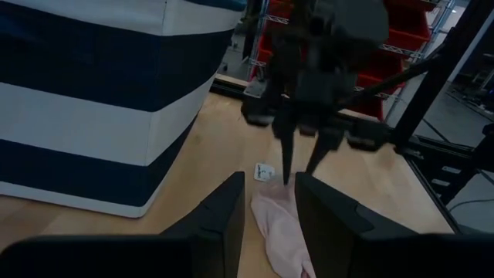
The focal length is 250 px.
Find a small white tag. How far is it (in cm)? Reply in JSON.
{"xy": [264, 171], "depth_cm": 44.3}
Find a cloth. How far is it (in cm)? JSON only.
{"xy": [282, 225], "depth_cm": 34.4}
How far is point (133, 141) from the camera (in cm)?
23.1
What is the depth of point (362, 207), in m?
0.074
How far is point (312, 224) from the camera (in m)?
0.086
